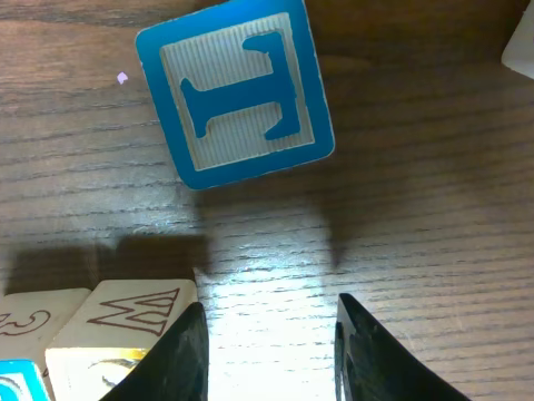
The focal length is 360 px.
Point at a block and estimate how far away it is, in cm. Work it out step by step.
Position in the image: (229, 60)
Opposite edges: (157, 110), (319, 69)
Size in pixels = √((319 - 157)² + (110 - 69)²) = 167 px
Real size ≈ 2.9 cm
Distance from the camera = focal length × real size / size in pixels = 360 × 2.9 / 167 = 6.3 cm
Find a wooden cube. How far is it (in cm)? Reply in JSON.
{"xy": [12, 333], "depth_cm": 9.2}
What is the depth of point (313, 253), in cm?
10.6
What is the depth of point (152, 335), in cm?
8.6
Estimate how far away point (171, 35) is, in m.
0.06
